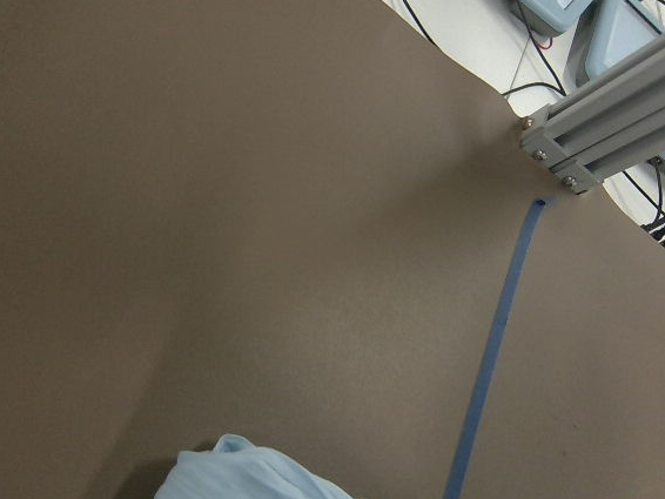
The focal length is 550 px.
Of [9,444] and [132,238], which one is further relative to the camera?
[132,238]

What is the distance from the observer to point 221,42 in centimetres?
31.5

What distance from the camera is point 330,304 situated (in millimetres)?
296

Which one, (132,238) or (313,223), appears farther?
(313,223)

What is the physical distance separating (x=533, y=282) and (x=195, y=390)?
24.2cm

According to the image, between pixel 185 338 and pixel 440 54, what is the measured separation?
281mm

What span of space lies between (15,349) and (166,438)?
0.072 m

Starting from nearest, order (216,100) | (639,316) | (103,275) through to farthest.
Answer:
(103,275), (216,100), (639,316)

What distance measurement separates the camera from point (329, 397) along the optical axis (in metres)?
0.278

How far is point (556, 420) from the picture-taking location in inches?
13.68

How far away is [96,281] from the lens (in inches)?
9.57

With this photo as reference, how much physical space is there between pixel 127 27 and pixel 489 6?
487 millimetres

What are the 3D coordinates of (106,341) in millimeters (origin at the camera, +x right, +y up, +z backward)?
(-99, -40, -237)

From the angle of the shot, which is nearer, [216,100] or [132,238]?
[132,238]

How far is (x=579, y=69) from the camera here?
0.677 meters

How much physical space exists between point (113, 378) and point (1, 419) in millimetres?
43

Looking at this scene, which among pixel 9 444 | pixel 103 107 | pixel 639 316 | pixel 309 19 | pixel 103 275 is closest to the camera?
pixel 9 444

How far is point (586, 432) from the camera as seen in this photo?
35.7cm

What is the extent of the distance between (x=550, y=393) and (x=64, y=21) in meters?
0.353

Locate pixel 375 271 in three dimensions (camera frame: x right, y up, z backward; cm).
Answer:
(2.5, -1.3, -31.6)

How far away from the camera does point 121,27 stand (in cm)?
28.8

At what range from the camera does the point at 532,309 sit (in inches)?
14.51

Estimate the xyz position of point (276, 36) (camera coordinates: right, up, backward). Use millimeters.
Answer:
(-34, 131, -336)
